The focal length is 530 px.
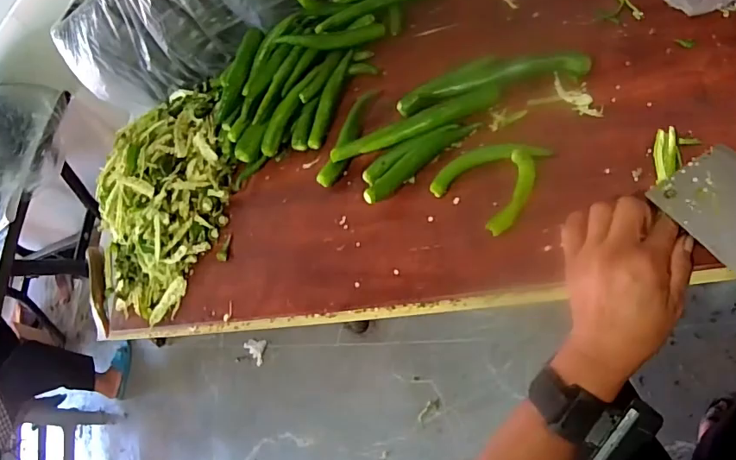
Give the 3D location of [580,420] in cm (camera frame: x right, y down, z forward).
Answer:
(14.2, 13.3, 33.0)

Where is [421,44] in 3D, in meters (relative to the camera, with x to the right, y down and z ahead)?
(0.051, -0.212, 0.583)

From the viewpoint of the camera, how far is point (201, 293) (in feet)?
2.07

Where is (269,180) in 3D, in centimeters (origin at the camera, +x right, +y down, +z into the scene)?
(-12.2, -5.9, 64.2)

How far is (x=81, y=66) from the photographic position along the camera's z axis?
0.69m

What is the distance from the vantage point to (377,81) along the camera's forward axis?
0.60 m

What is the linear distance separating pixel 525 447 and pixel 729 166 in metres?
0.27

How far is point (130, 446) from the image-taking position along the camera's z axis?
1.72 m

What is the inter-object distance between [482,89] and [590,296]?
9.48 inches

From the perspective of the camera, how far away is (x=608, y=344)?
1.076ft

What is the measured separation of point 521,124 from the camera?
474 millimetres

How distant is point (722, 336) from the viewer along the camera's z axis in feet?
2.95

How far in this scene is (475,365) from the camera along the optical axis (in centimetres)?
117.1

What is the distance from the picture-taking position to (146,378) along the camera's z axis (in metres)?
1.76
